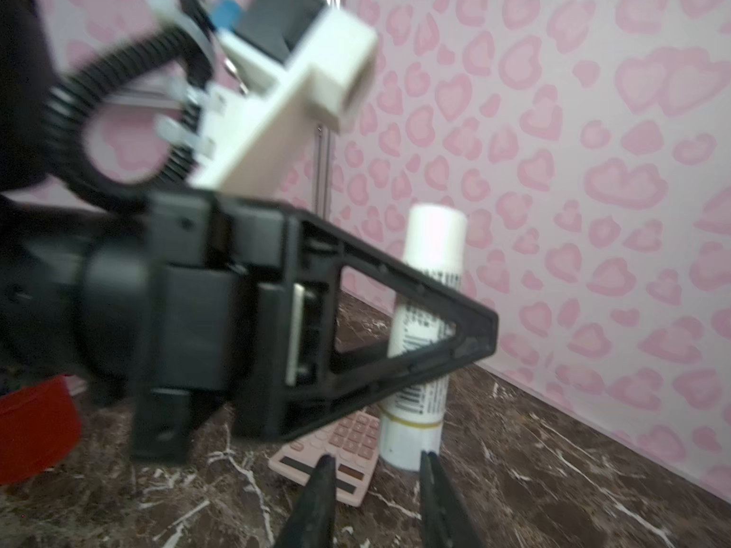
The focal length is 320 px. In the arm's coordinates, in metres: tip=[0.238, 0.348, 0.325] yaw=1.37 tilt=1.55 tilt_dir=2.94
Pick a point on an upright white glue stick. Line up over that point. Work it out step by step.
Upright white glue stick: pixel (425, 323)
Where the gripper would land: below the picture
Error right in the picture ≈ 0.017 m
Error up in the picture ≈ 0.033 m
Picture right, in the arm's axes = (cos(yaw), sin(yaw)) = (cos(1.37), sin(1.37)) = (0.199, 0.980)
Picture up, in the arm's axes = (-sin(yaw), cos(yaw)) = (-0.980, 0.199)
Move = error right × picture right + error up × picture up = 0.017 × (0.199, 0.980) + 0.033 × (-0.980, 0.199) = (-0.029, 0.023) m
New position = tip + move = (0.238, 0.348) + (-0.029, 0.023) = (0.209, 0.371) m
Length of the move = √((-0.029)² + 0.023²) = 0.037 m
Lined up to begin with (within 0.02 m)? 0.037 ≥ 0.02, so no
